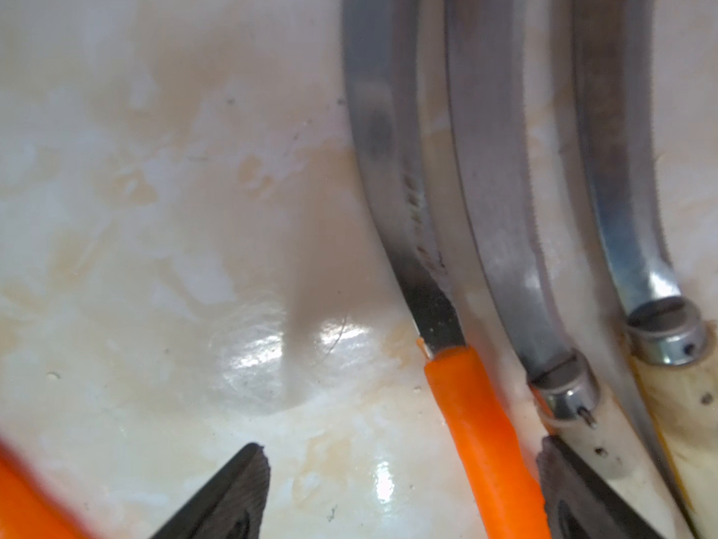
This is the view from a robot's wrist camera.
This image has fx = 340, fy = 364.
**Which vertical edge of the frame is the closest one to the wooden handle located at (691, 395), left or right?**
right

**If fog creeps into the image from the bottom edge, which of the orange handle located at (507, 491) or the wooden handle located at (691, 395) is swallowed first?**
the orange handle

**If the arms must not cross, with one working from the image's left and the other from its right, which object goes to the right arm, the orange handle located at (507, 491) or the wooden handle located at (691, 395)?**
the wooden handle

